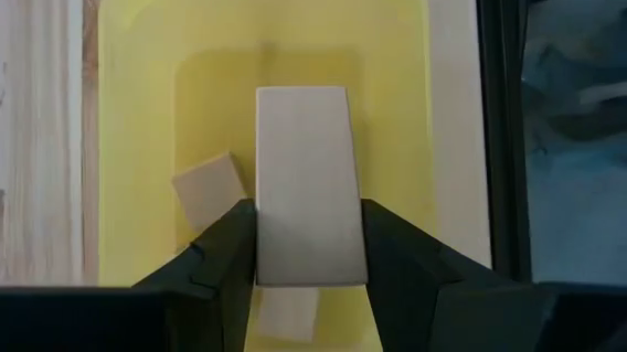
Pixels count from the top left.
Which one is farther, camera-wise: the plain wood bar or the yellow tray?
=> The yellow tray.
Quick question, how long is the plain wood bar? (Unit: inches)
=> About 2.4 inches.
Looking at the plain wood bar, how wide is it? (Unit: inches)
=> About 1.1 inches.
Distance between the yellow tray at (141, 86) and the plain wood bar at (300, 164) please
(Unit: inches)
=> About 5.4 inches.
